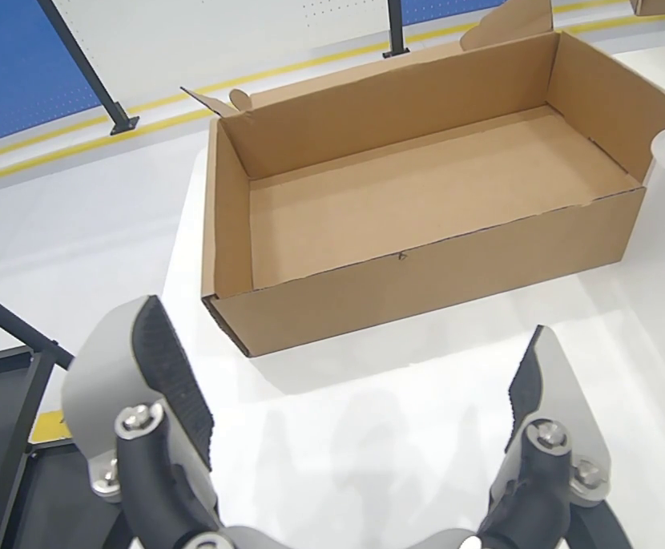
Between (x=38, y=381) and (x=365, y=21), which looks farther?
(x=365, y=21)

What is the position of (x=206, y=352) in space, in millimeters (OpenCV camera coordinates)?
(-89, 54, 265)

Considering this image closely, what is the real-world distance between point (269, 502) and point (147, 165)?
1588 mm

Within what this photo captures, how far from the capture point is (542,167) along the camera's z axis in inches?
13.10

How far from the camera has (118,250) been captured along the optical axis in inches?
47.52

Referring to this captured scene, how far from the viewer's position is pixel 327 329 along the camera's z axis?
24.7 centimetres

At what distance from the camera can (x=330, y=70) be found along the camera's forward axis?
1709mm

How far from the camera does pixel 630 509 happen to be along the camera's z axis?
6.47 inches

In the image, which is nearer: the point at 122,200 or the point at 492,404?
the point at 492,404

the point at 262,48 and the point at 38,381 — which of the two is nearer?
the point at 38,381

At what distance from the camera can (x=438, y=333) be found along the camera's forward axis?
245 millimetres

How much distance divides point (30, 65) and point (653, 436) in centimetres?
212.0

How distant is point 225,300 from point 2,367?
54.8cm

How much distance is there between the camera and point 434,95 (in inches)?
14.51

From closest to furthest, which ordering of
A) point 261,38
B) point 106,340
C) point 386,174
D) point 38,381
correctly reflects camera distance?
point 106,340
point 386,174
point 38,381
point 261,38

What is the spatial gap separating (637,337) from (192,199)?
0.379 meters

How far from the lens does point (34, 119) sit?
1.638 meters

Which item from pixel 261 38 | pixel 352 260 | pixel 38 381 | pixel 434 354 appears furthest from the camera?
pixel 261 38

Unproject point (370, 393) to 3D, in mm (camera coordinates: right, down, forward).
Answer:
(23, 71, 227)

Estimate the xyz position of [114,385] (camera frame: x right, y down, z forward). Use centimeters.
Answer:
(-5.4, 2.7, 9.1)

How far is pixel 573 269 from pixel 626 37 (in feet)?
6.456

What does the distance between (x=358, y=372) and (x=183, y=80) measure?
1.822 metres

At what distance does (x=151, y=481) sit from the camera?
0.068 m
